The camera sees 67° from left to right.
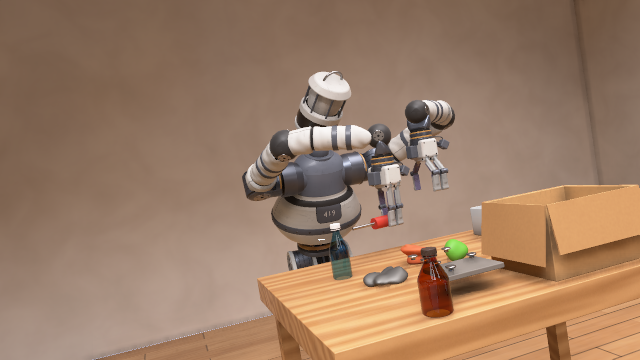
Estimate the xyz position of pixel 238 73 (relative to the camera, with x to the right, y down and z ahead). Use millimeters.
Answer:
(-576, -752, 3434)

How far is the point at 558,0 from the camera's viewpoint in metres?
4.314

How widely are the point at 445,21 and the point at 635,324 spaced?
8.532 feet

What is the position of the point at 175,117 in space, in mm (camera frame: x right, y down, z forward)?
(-981, -424, 3298)

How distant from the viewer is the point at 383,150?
4.279ft

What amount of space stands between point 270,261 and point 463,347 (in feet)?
9.143

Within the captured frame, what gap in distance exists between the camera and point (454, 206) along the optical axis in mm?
3955

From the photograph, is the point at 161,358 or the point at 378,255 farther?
the point at 161,358

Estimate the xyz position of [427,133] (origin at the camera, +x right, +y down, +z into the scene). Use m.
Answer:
(0.306, -0.132, 1.384)

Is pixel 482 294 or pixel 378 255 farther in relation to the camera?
pixel 378 255

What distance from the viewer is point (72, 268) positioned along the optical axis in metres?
3.091

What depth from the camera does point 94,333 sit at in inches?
122.98

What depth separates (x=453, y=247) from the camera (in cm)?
112.8

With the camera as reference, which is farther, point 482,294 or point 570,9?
point 570,9

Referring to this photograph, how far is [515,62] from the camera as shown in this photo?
4162 mm

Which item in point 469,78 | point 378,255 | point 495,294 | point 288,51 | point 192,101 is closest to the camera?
point 495,294

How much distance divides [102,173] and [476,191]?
9.336 feet

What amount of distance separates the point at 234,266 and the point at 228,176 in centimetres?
63.2

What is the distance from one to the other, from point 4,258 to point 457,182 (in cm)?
324.4

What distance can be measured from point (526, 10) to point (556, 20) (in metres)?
0.327

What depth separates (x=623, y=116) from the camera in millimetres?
4085

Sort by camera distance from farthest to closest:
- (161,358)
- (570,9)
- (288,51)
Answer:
(570,9)
(288,51)
(161,358)

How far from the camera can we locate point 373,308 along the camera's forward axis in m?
0.887
